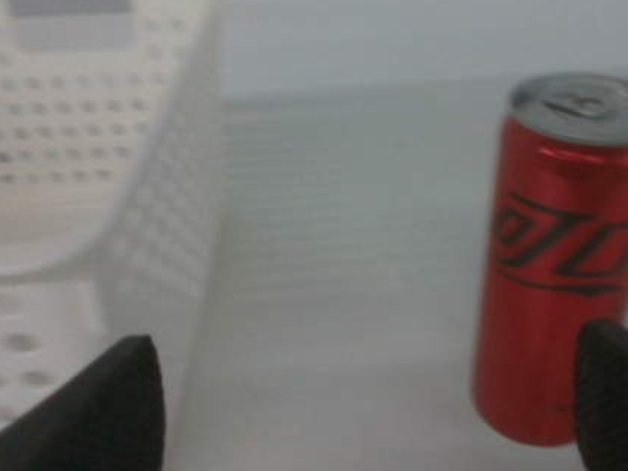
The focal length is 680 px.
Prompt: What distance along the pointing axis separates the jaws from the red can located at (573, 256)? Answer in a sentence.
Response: The gripper's remaining advance to be level with the red can located at (573, 256) is 4.1 in.

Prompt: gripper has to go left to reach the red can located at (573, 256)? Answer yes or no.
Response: no

